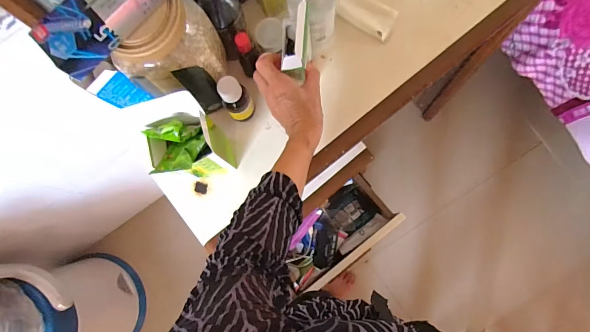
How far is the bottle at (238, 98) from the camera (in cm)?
56.4
